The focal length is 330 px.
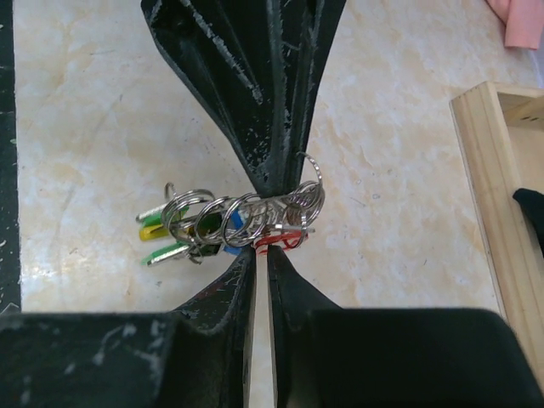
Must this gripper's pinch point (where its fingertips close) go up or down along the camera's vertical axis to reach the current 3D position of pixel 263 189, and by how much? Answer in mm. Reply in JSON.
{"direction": "up", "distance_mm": 27}

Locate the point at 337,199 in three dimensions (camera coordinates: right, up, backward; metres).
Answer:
(0.064, 0.007, -0.330)

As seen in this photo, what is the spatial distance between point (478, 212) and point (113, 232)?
16.04 inches

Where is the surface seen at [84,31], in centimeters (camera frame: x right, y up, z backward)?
(-15.2, 14.2, -26.7)

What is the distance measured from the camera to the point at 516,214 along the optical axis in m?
0.368

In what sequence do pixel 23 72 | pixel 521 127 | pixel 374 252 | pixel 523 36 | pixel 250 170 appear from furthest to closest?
pixel 523 36 → pixel 521 127 → pixel 374 252 → pixel 23 72 → pixel 250 170

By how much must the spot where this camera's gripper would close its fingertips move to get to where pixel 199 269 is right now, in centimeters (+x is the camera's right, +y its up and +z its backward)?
(-5.3, -2.9, -11.3)

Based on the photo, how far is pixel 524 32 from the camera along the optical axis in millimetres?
513

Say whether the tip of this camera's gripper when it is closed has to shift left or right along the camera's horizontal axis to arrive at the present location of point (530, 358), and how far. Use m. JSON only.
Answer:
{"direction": "right", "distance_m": 0.029}

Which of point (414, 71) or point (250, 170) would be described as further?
point (414, 71)

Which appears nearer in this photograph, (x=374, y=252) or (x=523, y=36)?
(x=374, y=252)

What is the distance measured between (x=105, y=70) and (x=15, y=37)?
0.205 ft

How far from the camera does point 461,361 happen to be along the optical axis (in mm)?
31

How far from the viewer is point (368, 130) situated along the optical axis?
1.205 feet

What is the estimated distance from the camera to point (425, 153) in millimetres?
397

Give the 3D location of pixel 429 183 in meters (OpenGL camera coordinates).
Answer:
(0.185, 0.028, -0.389)

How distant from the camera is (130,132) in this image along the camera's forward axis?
26.4cm

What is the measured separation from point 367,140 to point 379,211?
0.079 meters

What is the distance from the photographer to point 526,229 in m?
0.359

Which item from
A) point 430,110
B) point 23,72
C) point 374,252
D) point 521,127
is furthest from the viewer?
point 521,127

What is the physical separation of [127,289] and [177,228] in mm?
120

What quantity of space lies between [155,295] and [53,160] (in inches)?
4.82

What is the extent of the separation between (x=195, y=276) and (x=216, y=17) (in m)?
0.194

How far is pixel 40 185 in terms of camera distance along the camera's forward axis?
23.1 cm

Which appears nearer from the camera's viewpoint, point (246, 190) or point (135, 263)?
point (135, 263)

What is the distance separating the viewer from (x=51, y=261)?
22.4 cm

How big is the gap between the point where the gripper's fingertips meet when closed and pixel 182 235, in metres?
0.037
